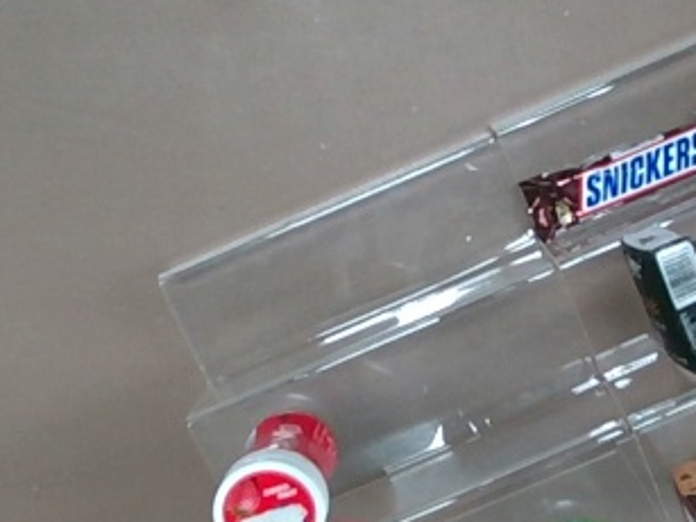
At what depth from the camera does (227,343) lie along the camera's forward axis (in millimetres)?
591

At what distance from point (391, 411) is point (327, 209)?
138 millimetres

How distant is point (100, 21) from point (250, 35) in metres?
0.09

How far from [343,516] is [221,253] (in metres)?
0.18

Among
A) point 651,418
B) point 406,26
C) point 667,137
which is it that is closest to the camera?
point 651,418

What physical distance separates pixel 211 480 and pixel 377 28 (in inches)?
12.08

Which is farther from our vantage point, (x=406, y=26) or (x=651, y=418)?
(x=406, y=26)

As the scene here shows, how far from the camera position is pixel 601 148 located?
0.56m

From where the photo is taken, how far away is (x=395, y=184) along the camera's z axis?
22.34 inches

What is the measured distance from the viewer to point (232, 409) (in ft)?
1.82

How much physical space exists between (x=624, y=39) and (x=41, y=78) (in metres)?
0.36

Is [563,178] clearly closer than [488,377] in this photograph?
Yes

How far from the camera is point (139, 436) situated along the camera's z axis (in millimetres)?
605

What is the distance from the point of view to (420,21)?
1.826 feet

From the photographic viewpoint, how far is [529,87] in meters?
0.56

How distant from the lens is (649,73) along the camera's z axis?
547mm

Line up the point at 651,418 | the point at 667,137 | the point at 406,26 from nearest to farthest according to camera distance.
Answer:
the point at 651,418 → the point at 667,137 → the point at 406,26

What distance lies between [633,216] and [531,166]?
0.234 ft

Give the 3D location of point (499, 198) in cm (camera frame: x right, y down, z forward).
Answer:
(9.6, -4.0, 56.6)

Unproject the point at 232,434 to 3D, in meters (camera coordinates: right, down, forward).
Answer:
(-0.070, 0.107, 0.566)

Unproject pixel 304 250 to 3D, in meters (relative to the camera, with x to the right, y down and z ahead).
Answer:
(-0.026, -0.006, 0.577)

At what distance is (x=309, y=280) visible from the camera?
0.58 m
